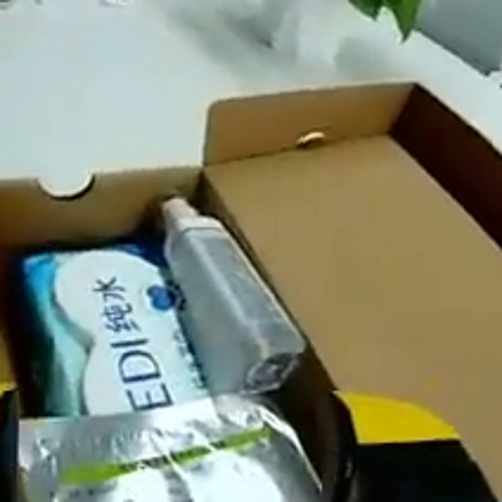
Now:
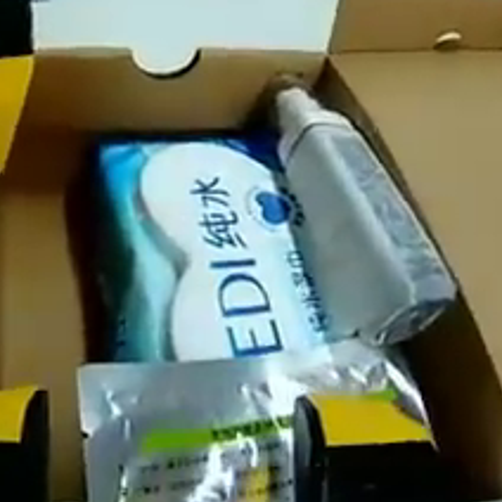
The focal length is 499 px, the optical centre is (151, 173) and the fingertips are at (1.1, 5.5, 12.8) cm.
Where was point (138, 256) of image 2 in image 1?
[56, 342]
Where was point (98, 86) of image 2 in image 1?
[15, 209]
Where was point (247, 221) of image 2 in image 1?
[139, 310]
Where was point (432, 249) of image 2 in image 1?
[283, 316]
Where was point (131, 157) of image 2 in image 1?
[47, 264]
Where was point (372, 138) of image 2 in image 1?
[238, 234]
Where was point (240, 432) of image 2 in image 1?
[142, 465]
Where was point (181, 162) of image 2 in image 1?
[85, 267]
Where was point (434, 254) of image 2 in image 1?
[285, 320]
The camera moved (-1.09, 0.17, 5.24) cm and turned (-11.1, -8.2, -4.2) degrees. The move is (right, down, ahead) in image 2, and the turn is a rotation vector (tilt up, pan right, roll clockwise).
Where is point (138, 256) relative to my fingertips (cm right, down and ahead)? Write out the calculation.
Same point in image 1: (56, 342)
Lens distortion: too large to triangulate
Depth by eye ≈ 17.5 cm
Right of the camera = (x − centre x) × depth / focal length = (138 − 151) × 17.5 / 499 = -0.5 cm
Down from the camera = (y − centre y) × depth / focal length = (256 − 173) × 17.5 / 499 = 2.9 cm
Offset = (right, down, depth) − fingertips = (-0.5, 2.9, 17.5) − (1.1, 5.5, 12.8) = (-1.6, -2.6, 4.7) cm
Between the fingers? no
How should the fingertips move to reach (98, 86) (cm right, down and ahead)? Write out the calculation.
Same point in image 1: (15, 209)
Lens distortion: too large to triangulate
Depth by eye ≈ 20.5 cm
Right of the camera = (x − centre x) × depth / focal length = (98 − 151) × 20.5 / 499 = -2.2 cm
Down from the camera = (y − centre y) × depth / focal length = (86 − 173) × 20.5 / 499 = -3.6 cm
Offset = (right, down, depth) − fingertips = (-2.2, -3.6, 20.5) − (1.1, 5.5, 12.8) = (-3.3, -9.1, 7.7) cm
Between the fingers? no
